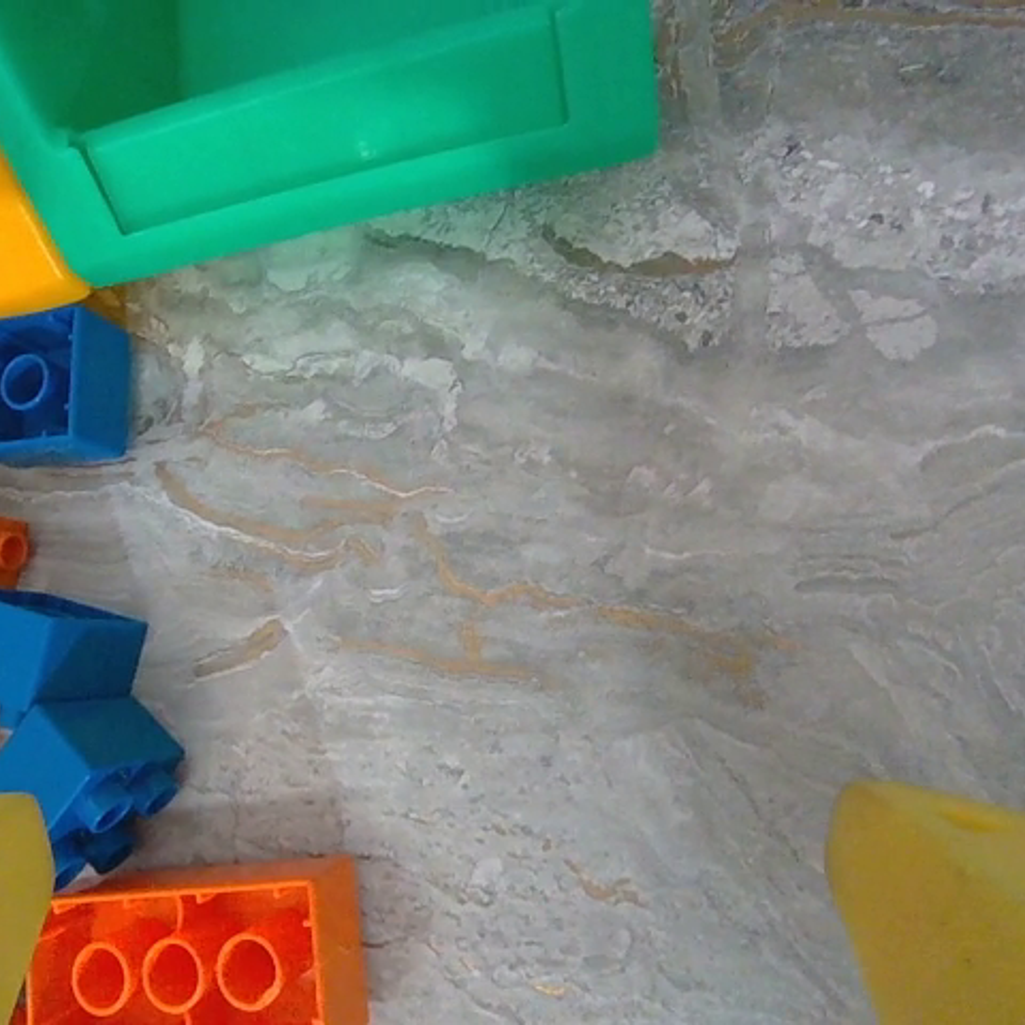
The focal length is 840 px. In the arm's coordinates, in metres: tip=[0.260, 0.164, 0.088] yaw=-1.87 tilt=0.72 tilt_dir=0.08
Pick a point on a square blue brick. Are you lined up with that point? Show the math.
Square blue brick: at (43, 383)
Where the gripper would land, going straight down: (556, 769)
Gap right in the picture ≈ -0.106 m
Gap up in the picture ≈ 0.085 m
Picture right, in the arm's axes = (cos(yaw), sin(yaw)) = (cos(-1.87), sin(-1.87)) = (-0.295, -0.956)
Picture up, in the arm's axes = (-sin(yaw), cos(yaw)) = (0.956, -0.295)
Move = gap right × picture right + gap up × picture up = -0.106 × (-0.295, -0.956) + 0.085 × (0.956, -0.295) = (0.113, 0.076) m
Target = tip + move = (0.260, 0.164) + (0.113, 0.076) = (0.373, 0.240) m
Distance to move = √(0.113² + 0.076²) = 0.136 m
Lined up (within 0.02 m)? 0.136 ≥ 0.02, so no
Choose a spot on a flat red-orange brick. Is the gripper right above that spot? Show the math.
Flat red-orange brick: at (203, 951)
Where the gripper would land, going straight down: (556, 769)
Gap right in the picture ≈ -0.063 m
Gap up in the picture ≈ -0.032 m
Picture right, in the arm's axes = (cos(yaw), sin(yaw)) = (cos(-1.87), sin(-1.87)) = (-0.295, -0.956)
Picture up, in the arm's axes = (-sin(yaw), cos(yaw)) = (0.956, -0.295)
Move = gap right × picture right + gap up × picture up = -0.063 × (-0.295, -0.956) + (-0.032) × (0.956, -0.295) = (-0.012, 0.070) m
Target = tip + move = (0.260, 0.164) + (-0.012, 0.070) = (0.248, 0.234) m
Distance to move = √((-0.012)² + 0.070²) = 0.071 m
Lined up (within 0.02 m)? 0.071 ≥ 0.02, so no
